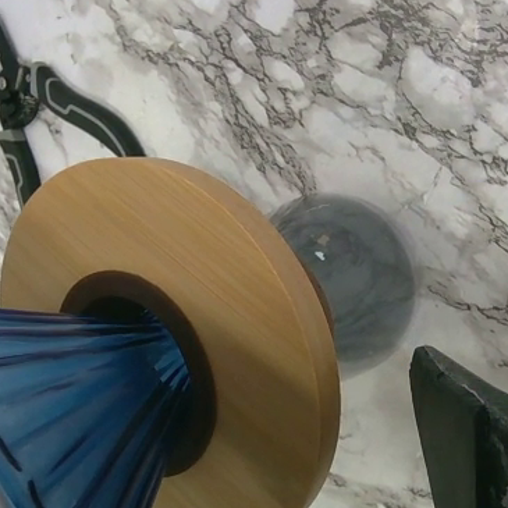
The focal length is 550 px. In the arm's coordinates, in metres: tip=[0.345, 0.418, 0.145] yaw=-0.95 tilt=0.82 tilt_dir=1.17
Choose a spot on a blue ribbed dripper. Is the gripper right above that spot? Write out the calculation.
Blue ribbed dripper: pixel (68, 404)
Going straight down, the gripper lands at: (272, 357)
Error right in the image ≈ -0.011 m
Error up in the image ≈ 0.005 m, ignoring height (the point only appears below the landing spot because of the viewpoint)
Image right, in the arm's axes = (cos(yaw), sin(yaw)) = (cos(-0.95), sin(-0.95)) = (0.582, -0.813)
Image up, in the arm's axes = (-sin(yaw), cos(yaw)) = (0.813, 0.582)
Move = error right · image right + error up · image up = -0.011 · (0.582, -0.813) + 0.005 · (0.813, 0.582) = (-0.002, 0.012) m
Target = tip + move = (0.345, 0.418) + (-0.002, 0.012) = (0.343, 0.430) m
Distance to move = √((-0.002)² + 0.012²) = 0.012 m
Lined up (within 0.02 m)? 0.012 < 0.02, so yes
